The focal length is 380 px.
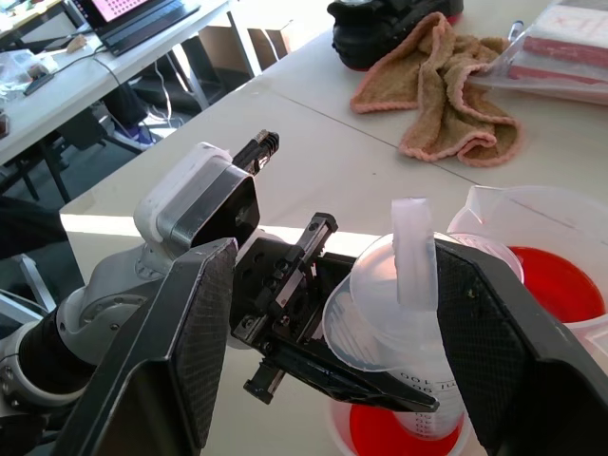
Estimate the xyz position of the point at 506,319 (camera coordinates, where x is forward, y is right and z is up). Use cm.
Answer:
(6.2, 3.5, -1.6)

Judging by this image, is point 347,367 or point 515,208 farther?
point 515,208

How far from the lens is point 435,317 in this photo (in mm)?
109

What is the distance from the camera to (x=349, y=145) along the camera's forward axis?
476 millimetres

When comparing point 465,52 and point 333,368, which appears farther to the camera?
point 465,52

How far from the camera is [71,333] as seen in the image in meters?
0.235

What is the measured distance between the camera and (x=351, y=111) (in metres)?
0.522

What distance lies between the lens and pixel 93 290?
0.233 meters

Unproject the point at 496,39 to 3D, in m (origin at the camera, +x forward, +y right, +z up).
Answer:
(0.479, 0.255, 0.243)

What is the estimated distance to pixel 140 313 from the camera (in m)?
0.066

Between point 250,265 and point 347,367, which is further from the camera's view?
point 250,265

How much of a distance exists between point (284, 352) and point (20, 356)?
20.2 cm

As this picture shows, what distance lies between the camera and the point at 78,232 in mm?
542

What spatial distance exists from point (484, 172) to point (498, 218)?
163mm

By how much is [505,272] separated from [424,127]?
394mm

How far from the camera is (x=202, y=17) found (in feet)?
3.942

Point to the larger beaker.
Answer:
(551, 275)

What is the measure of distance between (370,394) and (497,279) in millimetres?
83
